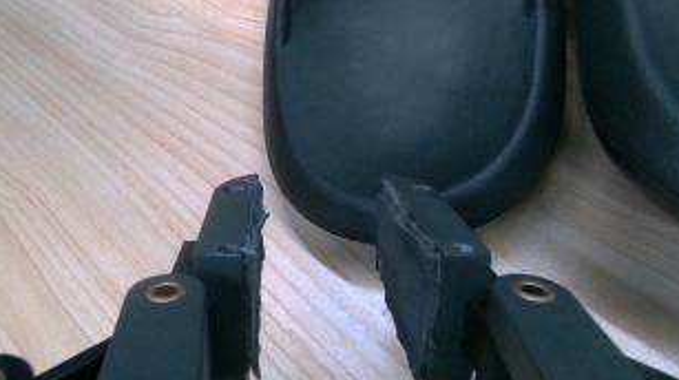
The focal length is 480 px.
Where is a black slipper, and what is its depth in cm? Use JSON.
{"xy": [414, 65], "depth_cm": 14.6}
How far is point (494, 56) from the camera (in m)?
0.14
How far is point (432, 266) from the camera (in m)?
0.07
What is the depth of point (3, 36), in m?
0.27
